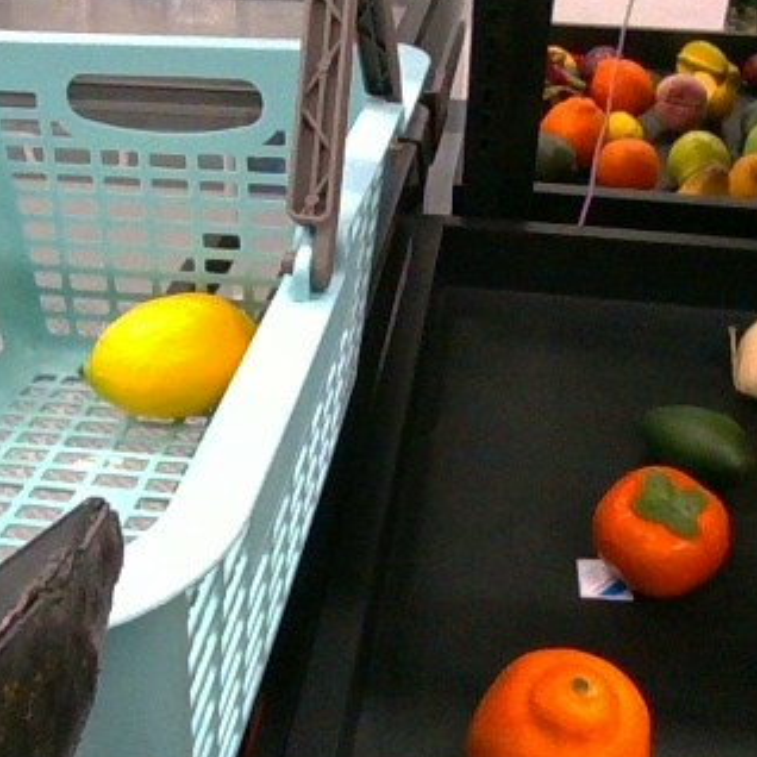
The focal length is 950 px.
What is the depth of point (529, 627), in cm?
60.2
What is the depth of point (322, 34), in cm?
26.2
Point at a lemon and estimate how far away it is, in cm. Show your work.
Position in the image: (170, 351)
Edge pixels: (136, 414), (198, 291)
Apparent span = sqrt((198 - 136)^2 + (414 - 291)^2) = 138 px
Physical span ≈ 7.2 cm
Distance from the camera = focal length * physical span / apparent span = 950 * 7.2 / 138 = 49.6 cm
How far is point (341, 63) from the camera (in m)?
0.259
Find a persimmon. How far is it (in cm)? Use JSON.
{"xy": [658, 529], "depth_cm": 60.9}
